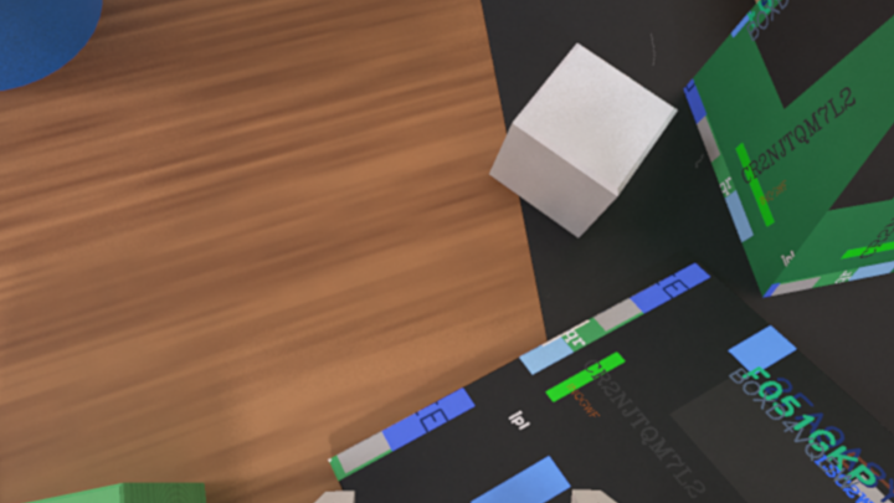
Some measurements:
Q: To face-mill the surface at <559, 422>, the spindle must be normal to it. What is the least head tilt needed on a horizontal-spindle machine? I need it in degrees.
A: 65°
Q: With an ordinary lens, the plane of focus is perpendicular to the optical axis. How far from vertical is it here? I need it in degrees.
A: 69°
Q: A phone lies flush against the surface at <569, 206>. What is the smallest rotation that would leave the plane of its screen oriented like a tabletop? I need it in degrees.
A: 90°
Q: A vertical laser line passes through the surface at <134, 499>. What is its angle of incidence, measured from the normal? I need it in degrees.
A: 90°
